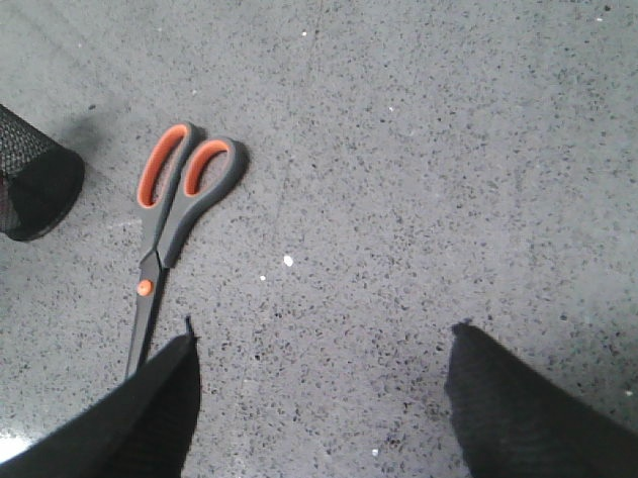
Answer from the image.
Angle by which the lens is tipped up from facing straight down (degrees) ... 34 deg
